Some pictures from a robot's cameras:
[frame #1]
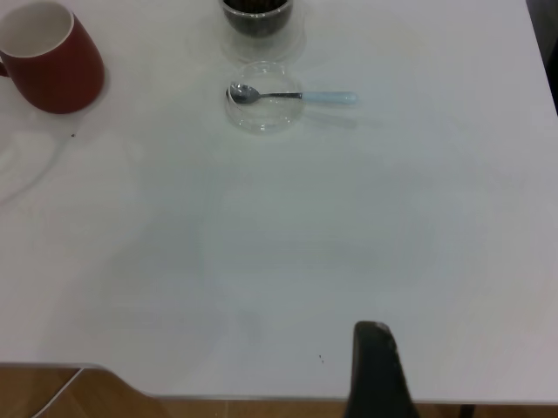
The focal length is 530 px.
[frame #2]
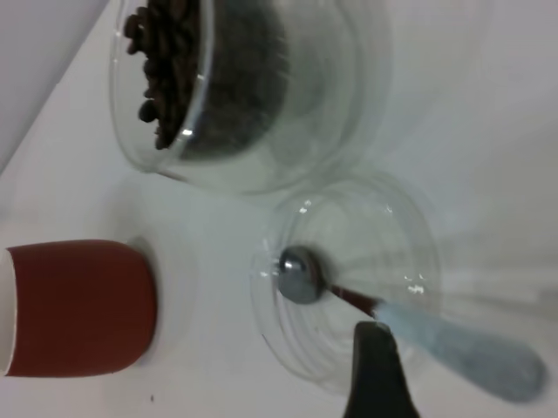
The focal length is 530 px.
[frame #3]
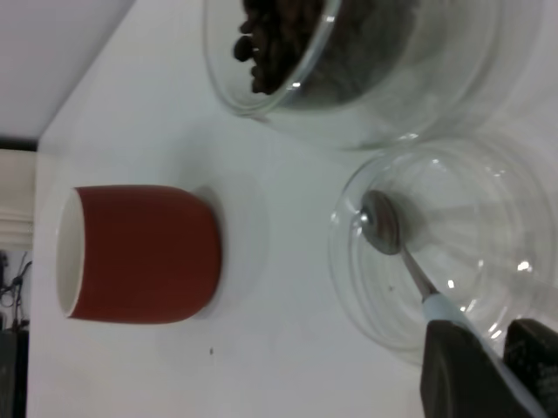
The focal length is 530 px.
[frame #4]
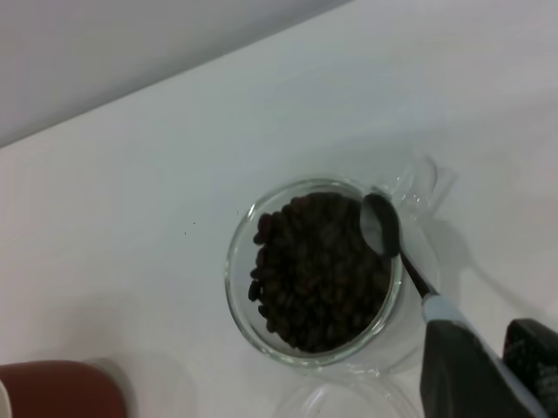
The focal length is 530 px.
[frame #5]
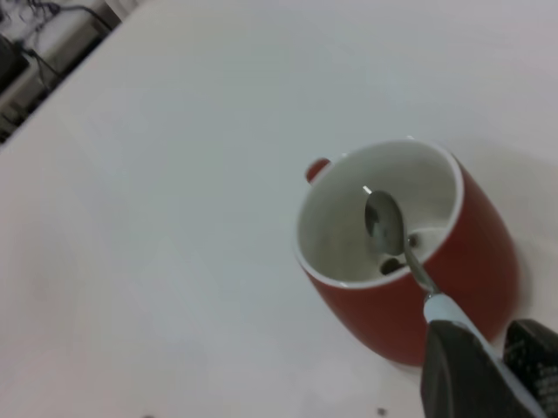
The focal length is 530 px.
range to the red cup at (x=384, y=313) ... 21 cm
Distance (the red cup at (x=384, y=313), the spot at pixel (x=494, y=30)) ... 25 cm
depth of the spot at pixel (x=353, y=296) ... 21 cm
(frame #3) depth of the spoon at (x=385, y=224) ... 21 cm
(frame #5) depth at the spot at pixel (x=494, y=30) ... 37 cm
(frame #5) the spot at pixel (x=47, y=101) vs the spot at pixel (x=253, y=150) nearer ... the spot at pixel (x=253, y=150)
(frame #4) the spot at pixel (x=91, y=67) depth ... 44 cm
